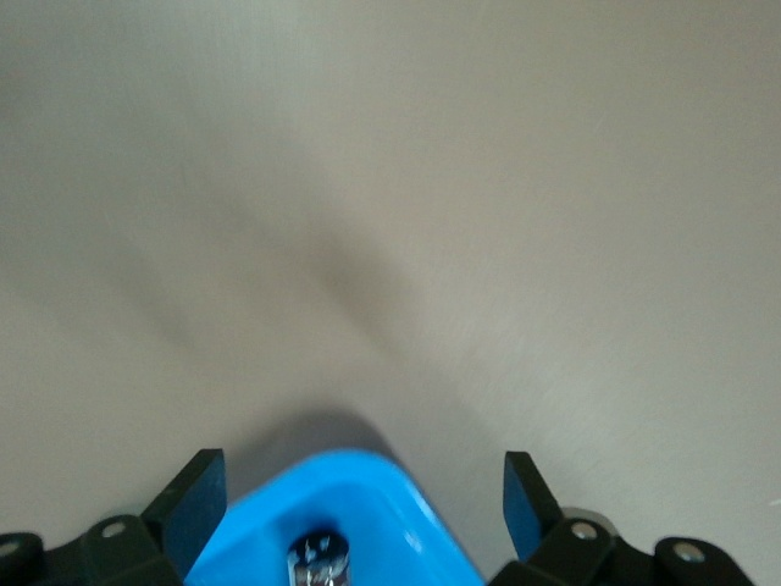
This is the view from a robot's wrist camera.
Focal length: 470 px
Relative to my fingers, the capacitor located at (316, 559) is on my left.
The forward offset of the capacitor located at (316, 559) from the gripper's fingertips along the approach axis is two inches.
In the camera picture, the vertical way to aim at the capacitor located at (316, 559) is down.
